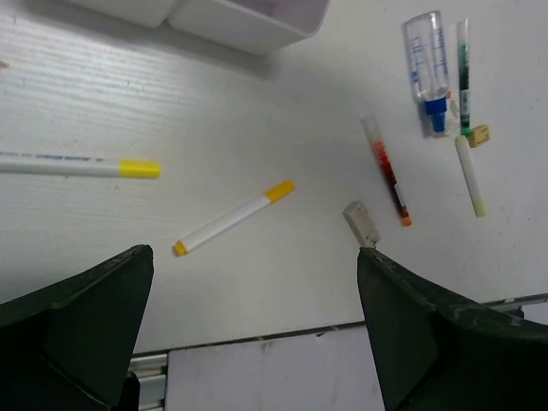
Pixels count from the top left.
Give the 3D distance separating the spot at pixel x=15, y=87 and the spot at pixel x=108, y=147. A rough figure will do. 3 inches
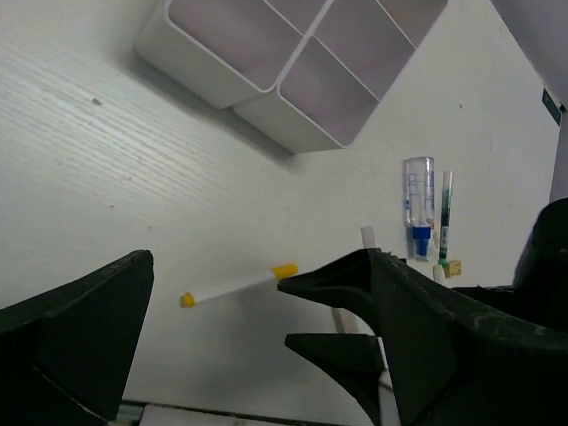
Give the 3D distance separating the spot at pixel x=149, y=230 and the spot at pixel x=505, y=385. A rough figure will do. 11 inches
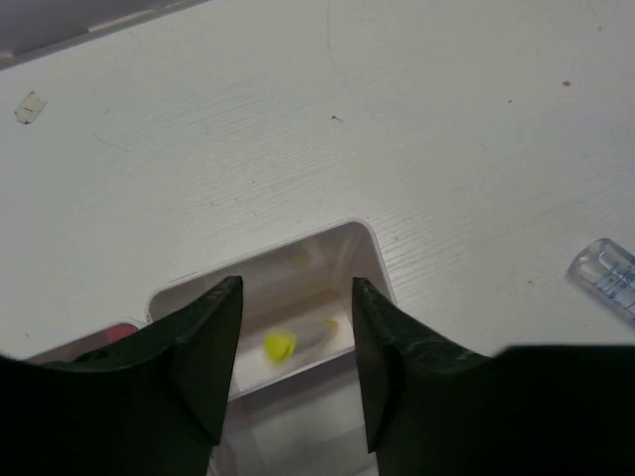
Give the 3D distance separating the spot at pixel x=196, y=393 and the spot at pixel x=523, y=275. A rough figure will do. 11 inches
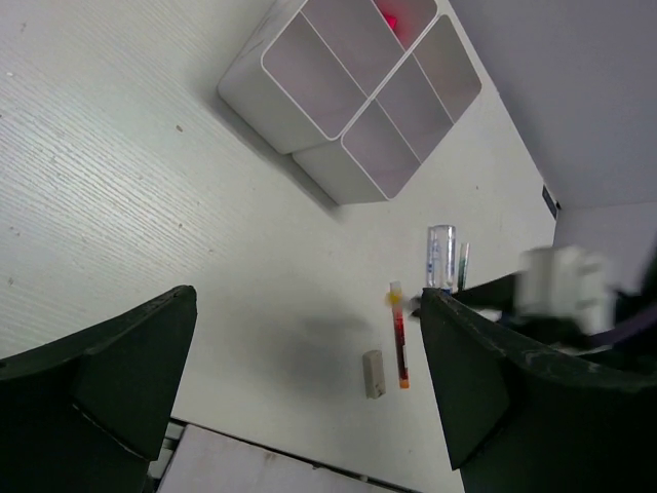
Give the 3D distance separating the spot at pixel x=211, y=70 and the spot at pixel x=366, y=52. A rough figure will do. 6 inches
